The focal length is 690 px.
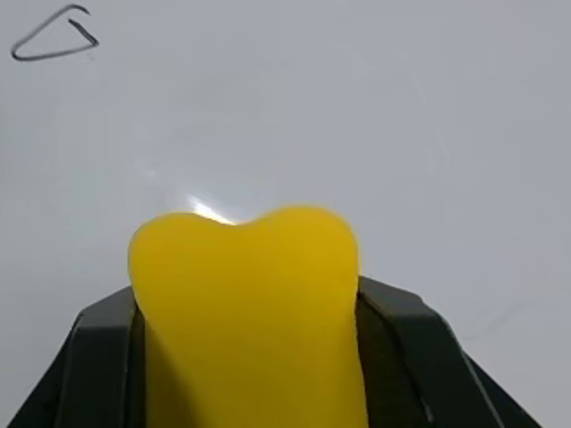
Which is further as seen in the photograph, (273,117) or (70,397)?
(273,117)

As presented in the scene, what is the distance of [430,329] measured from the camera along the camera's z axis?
83mm

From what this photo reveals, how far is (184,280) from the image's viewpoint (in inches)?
3.63

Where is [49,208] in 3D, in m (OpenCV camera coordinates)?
(-0.063, -0.002, 0.178)

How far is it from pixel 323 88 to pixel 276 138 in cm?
1.7

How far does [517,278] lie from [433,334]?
7.1 centimetres

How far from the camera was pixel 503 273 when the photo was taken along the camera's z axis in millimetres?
147

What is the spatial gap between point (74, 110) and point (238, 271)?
115 millimetres

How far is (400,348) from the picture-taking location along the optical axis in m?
0.079

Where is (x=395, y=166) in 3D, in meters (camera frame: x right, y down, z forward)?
(0.024, -0.010, 0.161)

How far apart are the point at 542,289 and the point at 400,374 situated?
0.078 m

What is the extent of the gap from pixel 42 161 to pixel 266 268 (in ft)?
0.374

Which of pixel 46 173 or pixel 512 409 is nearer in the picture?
pixel 512 409

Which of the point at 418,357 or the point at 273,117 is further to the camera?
the point at 273,117

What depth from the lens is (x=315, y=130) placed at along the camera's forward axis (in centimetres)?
16.8

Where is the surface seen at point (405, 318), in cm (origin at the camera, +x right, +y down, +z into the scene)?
(1.4, 1.2, 8.4)

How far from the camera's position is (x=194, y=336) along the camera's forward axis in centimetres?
8.9

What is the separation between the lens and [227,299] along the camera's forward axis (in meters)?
0.091

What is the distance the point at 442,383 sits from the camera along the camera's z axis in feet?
0.241

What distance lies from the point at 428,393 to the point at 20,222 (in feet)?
0.456

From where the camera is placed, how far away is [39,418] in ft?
0.220
